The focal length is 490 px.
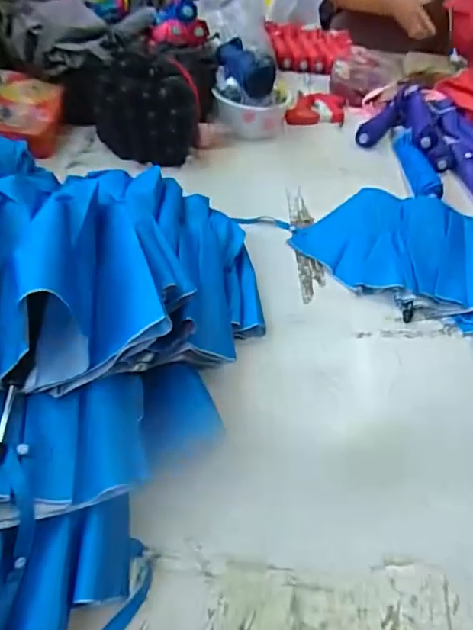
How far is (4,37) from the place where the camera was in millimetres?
1080

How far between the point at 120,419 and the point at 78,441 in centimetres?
5.6

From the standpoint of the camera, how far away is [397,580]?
521 mm

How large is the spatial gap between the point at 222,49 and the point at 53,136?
0.440 metres

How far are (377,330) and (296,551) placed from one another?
0.355 meters

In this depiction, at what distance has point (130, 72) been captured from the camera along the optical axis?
935mm

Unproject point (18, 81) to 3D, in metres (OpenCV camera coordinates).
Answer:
(-0.472, -0.505, 1.058)

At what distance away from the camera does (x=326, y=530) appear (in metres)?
0.539

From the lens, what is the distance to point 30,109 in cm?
100.9

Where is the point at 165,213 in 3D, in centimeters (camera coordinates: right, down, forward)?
(-11.0, -15.7, 75.1)

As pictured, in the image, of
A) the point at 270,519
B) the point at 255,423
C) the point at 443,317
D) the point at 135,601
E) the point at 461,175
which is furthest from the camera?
the point at 461,175

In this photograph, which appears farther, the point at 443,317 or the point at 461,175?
the point at 461,175

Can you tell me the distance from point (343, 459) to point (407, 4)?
1508 mm

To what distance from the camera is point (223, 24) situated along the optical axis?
1254 millimetres

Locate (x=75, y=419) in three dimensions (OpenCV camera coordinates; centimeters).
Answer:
(-17.1, 11.1, 52.0)

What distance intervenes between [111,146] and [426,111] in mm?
809

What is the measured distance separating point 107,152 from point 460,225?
2.386 ft

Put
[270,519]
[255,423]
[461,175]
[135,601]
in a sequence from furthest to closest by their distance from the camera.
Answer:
[461,175]
[255,423]
[270,519]
[135,601]

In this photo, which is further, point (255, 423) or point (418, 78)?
point (418, 78)

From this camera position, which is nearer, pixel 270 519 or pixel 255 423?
pixel 270 519

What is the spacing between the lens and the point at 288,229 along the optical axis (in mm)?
915

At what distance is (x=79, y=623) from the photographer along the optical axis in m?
0.454

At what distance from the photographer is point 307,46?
57.55 inches
